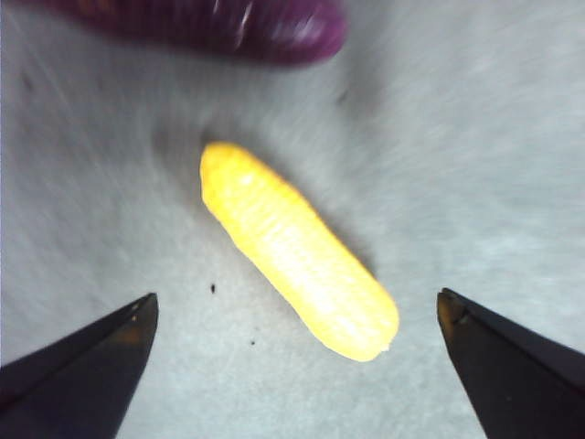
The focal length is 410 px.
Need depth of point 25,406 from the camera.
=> 3.0 inches
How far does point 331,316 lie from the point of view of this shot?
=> 7.8 inches
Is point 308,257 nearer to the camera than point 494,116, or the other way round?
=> Point 308,257
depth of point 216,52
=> 7.3 inches
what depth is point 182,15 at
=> 6.7 inches
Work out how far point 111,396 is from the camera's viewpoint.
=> 4.1 inches
